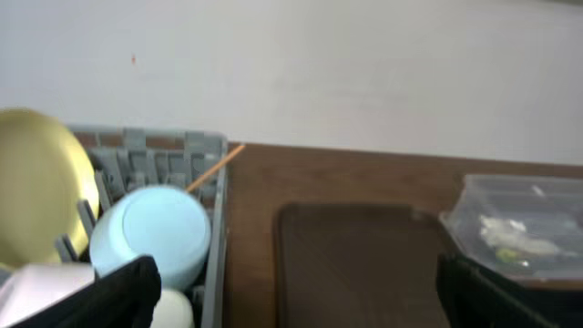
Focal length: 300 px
Out of the thin wooden chopstick at (x=199, y=181) and the yellow plate at (x=47, y=180), the TCP is closer to the thin wooden chopstick.
